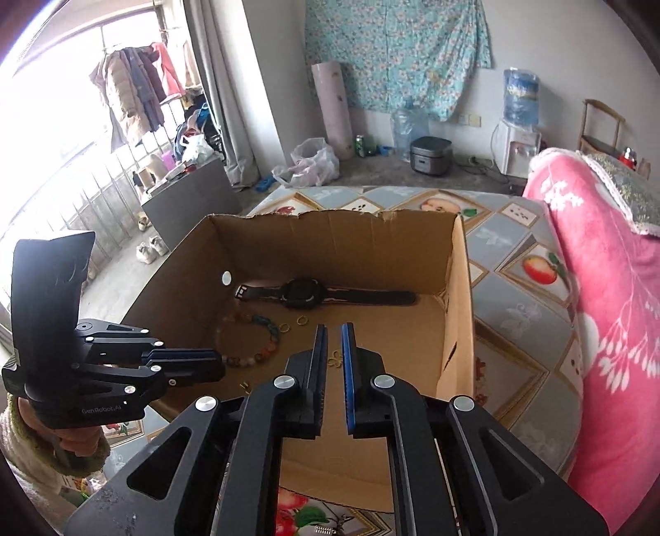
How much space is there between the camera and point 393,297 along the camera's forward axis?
0.282 meters

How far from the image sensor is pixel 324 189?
51.7cm

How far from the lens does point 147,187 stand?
1.181 meters

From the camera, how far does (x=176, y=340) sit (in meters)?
0.253

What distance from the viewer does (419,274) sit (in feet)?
0.850

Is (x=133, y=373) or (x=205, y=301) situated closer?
(x=133, y=373)

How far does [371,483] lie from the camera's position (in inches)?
6.13

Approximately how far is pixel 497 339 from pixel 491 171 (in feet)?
5.400

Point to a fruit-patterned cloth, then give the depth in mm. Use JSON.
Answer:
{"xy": [515, 255], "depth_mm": 288}

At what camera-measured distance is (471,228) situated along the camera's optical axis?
343 mm

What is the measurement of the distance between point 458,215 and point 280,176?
4.838 feet

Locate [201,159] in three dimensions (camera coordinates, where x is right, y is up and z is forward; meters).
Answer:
(-0.787, 0.641, 1.238)

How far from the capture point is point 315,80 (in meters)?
1.417

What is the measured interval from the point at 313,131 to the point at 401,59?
34.63 inches

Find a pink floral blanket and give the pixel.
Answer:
[610,289]

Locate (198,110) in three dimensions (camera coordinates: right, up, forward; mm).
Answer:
(-1081, 1250, 1491)

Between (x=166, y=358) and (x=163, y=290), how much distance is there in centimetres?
12.9

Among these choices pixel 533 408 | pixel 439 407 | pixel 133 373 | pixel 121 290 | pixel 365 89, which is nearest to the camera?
pixel 439 407

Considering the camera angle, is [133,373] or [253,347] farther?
[253,347]
